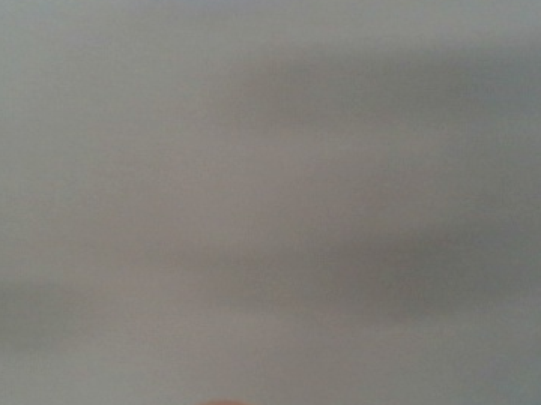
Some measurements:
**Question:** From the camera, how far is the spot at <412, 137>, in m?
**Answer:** 0.306

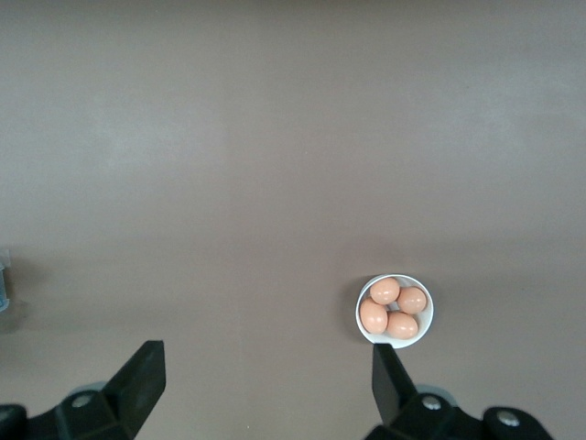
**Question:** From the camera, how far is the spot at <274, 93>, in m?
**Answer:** 0.546

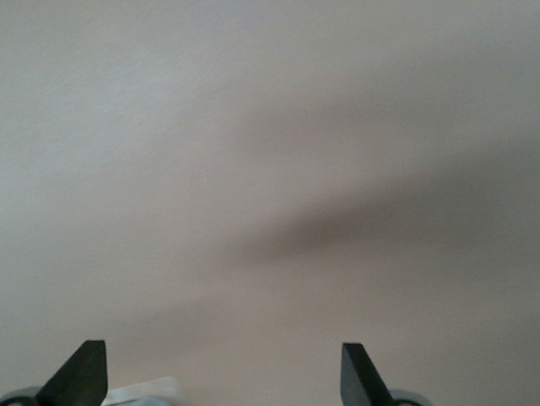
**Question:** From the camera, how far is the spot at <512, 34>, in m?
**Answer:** 0.241

